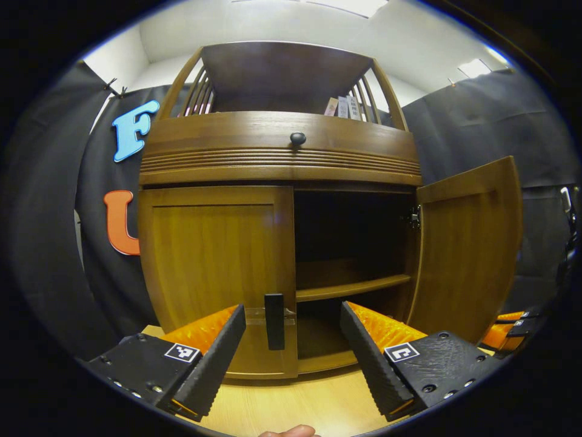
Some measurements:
**Question:** Estimate the distance between the camera and the shoe cabinet near (276, 152). Report lengths in cm. Digits only.
**Answer:** 28.4

**Question:** How much distance separates the camera from the surface at (282, 313) in cm? Digits only.
**Answer:** 27.1

**Question:** Work out how far the surface at (168, 266) is from the camera's viewpoint. Report lengths in cm. Digits only.
**Answer:** 25.8

**Question:** Give the depth of the surface at (333, 237) relative to the camera. Report lengths in cm. Digits only.
**Answer:** 62.6

**Question:** What's the length of the vector from the surface at (279, 204) to the shoe cabinet near (276, 152) in cm? Digits only.
**Answer:** 9.3

**Question:** At what distance from the camera does the surface at (325, 323) appear in cm? Digits only.
**Answer:** 56.0

**Question:** How much larger is the depth of the surface at (270, 89) than that of the surface at (279, 204) in cm? Digits only.
**Answer:** 31.6

**Question:** Compute the norm of the vector from the surface at (333, 237) to the surface at (168, 266). Report lengths in cm. Digits only.
**Answer:** 49.8

